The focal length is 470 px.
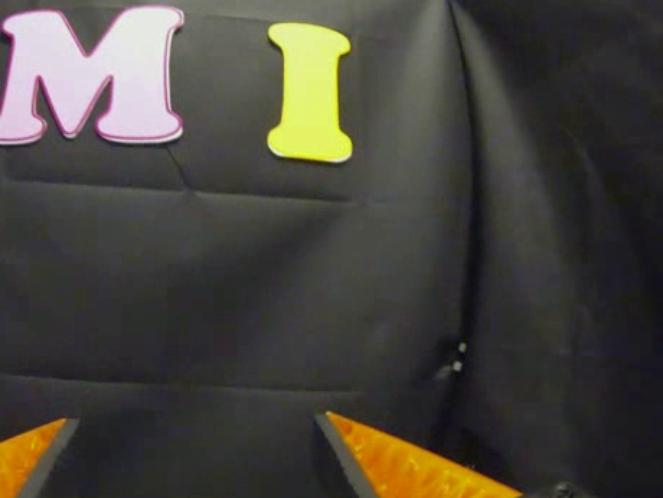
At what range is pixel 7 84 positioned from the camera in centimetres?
61.7

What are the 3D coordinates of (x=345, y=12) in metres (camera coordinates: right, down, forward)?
(0.056, -0.529, 0.832)

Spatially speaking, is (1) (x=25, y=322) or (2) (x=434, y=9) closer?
(1) (x=25, y=322)

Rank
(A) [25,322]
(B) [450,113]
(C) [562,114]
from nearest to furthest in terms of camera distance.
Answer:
(A) [25,322], (C) [562,114], (B) [450,113]

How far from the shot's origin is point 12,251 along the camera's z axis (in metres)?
0.62

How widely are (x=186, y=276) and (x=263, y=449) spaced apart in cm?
35.7

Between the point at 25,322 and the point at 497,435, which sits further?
the point at 497,435

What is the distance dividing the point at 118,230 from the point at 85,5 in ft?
1.63

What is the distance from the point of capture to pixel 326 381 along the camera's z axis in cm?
75.7

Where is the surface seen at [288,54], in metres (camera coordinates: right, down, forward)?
(-0.060, -0.399, 0.783)

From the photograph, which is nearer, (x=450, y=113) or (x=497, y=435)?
(x=497, y=435)

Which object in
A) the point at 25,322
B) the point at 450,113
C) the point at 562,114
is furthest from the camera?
the point at 450,113

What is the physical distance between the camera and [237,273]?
72.6 centimetres

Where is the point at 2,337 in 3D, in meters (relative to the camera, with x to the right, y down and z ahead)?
(-0.506, 0.171, 0.601)

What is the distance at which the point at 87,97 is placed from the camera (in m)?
0.67

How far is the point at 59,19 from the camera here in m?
0.65

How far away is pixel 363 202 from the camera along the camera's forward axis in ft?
2.63

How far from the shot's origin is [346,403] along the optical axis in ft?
2.52

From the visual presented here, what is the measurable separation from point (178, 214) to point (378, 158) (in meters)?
0.36

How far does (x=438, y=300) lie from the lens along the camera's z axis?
833 mm

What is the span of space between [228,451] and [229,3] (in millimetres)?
910

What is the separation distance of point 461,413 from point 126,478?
23.80 inches

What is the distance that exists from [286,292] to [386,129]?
14.85 inches
